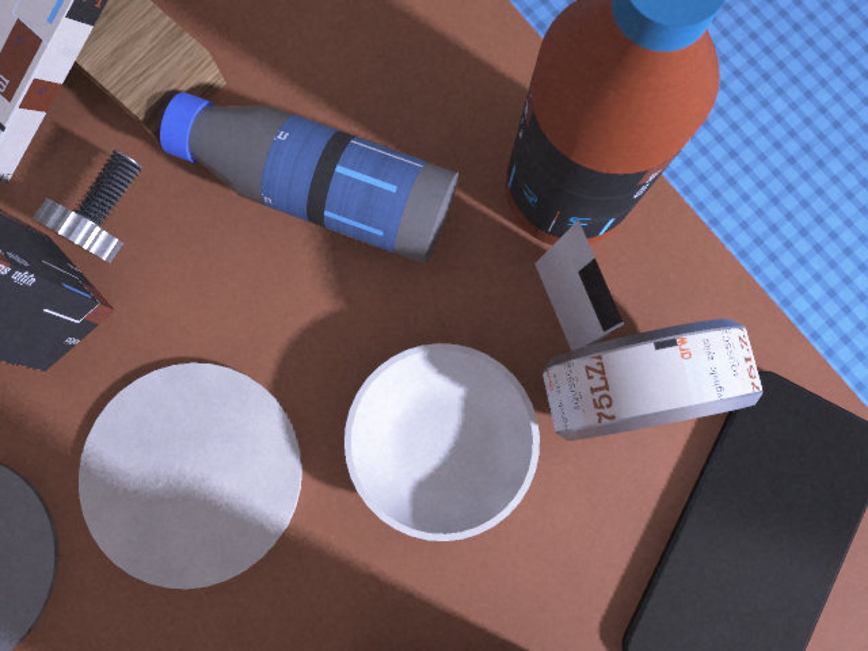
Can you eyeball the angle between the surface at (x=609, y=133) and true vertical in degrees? 30 deg
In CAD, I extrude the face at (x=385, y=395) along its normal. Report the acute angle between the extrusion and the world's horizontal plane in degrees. 40 deg
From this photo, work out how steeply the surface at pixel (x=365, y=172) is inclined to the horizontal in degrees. 3 deg
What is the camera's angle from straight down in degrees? 10 deg
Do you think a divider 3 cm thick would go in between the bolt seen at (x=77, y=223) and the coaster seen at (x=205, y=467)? yes
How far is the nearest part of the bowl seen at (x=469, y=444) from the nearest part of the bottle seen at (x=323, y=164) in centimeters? 4 cm
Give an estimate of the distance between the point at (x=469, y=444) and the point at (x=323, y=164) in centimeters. 14 cm
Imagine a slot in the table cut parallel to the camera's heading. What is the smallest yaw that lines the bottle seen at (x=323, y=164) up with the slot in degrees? 70 deg
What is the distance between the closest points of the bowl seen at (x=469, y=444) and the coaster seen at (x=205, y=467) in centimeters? 3 cm
